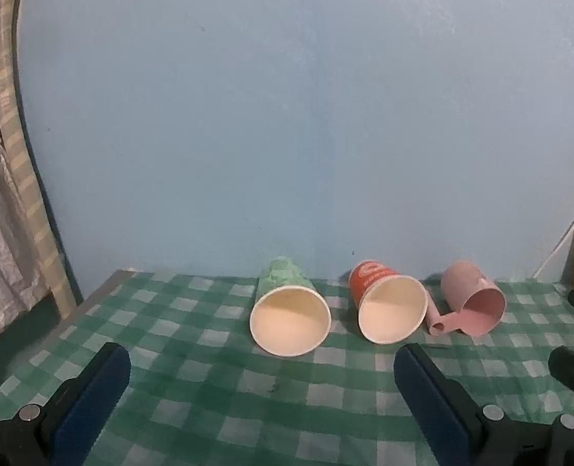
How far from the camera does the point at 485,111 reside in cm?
38.9

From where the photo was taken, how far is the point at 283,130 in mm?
426

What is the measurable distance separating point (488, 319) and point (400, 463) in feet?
0.85

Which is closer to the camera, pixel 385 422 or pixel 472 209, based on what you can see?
pixel 385 422

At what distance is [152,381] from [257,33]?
454 millimetres

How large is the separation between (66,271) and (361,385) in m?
0.59

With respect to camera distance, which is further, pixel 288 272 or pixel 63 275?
pixel 63 275

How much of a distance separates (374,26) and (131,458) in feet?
1.86

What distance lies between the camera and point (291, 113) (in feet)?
1.37

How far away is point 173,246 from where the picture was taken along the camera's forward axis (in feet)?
1.63

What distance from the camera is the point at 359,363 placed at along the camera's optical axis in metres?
0.32

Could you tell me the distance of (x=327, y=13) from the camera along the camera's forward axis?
0.36 m

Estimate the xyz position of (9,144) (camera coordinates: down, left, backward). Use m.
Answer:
(-0.164, 0.470, -0.375)

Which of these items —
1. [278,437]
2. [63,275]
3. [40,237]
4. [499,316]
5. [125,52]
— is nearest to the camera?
[278,437]

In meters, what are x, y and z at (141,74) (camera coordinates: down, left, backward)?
(-0.246, 0.214, -0.401)

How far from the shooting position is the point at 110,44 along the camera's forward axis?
38.1cm

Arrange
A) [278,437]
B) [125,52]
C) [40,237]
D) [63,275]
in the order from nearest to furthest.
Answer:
[278,437]
[125,52]
[40,237]
[63,275]

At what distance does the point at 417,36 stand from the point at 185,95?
13.61 inches

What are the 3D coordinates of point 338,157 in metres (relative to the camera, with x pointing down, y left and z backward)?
(-0.107, -0.074, -0.434)

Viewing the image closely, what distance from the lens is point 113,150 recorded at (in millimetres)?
445

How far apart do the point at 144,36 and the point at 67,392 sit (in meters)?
0.49

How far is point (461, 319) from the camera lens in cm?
36.5
